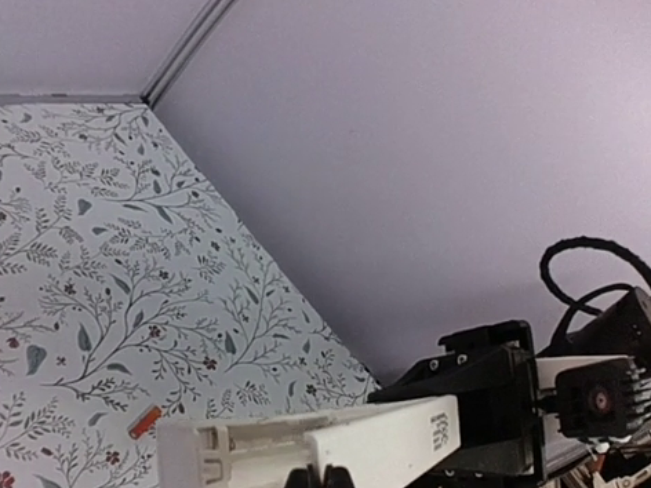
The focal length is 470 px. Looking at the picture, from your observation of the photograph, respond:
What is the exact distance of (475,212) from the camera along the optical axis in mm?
698

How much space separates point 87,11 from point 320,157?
433 millimetres

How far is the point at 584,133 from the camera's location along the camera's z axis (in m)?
0.613

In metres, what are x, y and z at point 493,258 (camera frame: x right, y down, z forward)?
(0.261, 0.022, 0.703)

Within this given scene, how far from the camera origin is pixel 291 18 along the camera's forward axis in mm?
729

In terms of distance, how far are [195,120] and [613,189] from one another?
723 millimetres

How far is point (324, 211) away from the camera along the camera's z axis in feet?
2.574

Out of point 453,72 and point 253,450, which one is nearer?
point 253,450

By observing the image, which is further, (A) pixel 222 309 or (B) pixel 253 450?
(A) pixel 222 309

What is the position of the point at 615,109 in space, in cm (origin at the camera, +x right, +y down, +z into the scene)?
(42.9, -19.8, 58.7)

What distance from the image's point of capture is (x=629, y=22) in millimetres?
546

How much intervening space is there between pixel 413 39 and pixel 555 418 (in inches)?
23.65

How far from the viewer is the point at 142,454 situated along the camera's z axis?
386 millimetres

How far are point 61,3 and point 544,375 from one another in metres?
0.668

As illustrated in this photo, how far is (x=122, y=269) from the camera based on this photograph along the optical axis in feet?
1.697

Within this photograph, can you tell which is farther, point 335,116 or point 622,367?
point 335,116

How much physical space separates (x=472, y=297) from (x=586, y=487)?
0.881m

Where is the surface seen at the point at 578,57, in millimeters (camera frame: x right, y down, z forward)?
(373, -275, 589)

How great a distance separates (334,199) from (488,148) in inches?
10.35

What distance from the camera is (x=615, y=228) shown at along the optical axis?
62.4 centimetres

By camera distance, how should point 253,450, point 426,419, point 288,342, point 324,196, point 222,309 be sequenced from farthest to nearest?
1. point 324,196
2. point 288,342
3. point 222,309
4. point 426,419
5. point 253,450

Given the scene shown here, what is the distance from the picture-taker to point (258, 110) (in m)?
0.787

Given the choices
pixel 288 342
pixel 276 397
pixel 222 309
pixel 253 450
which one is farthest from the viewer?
pixel 288 342
